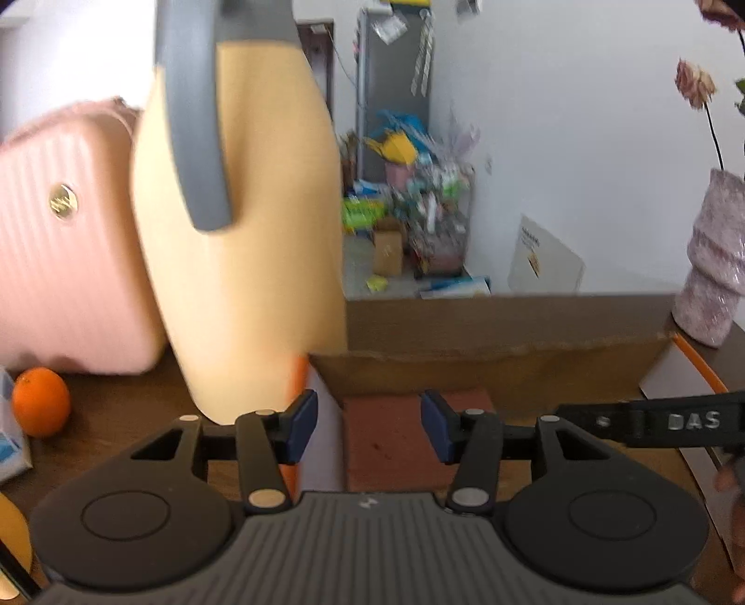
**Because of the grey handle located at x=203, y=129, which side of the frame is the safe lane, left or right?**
right

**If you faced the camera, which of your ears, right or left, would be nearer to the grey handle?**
right

